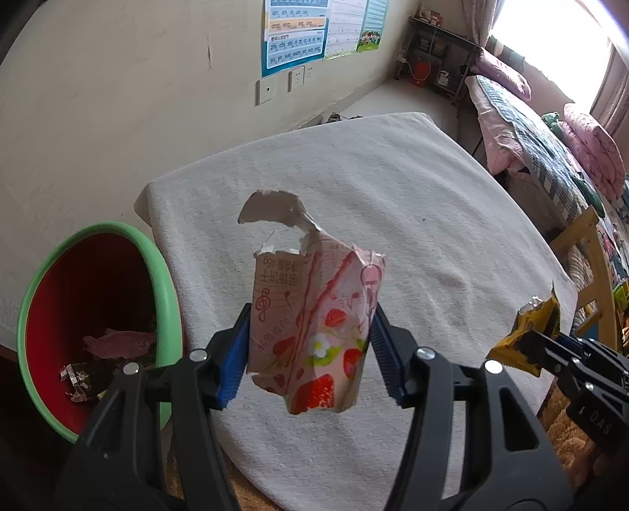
Q: Which of the spot at [284, 67] or the spot at [299, 411] is the shorter distance from the camera?
A: the spot at [299, 411]
Q: Which of the spot at [328, 129] or the spot at [261, 348] is the shorter distance from the camera?
A: the spot at [261, 348]
Q: Which of the spot at [359, 100] or the spot at [262, 181] is the shorter distance from the camera?
A: the spot at [262, 181]
Q: From this vantage point, how far off is the spot at [368, 287] in mm? Roughly is fine.
A: 96 mm
